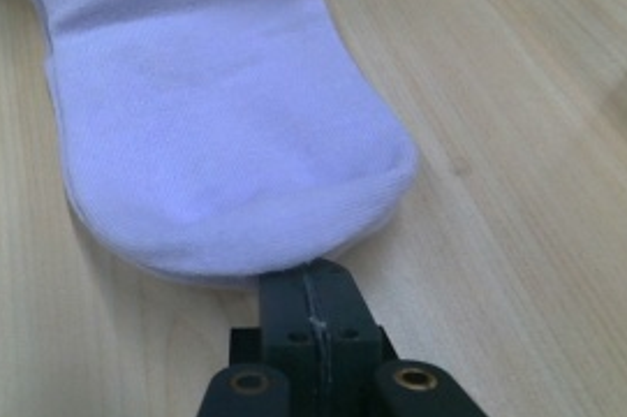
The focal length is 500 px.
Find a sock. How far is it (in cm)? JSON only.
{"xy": [237, 149], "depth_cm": 11.5}
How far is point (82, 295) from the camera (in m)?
0.12
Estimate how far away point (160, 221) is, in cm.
10.2
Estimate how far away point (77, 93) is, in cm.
14.0
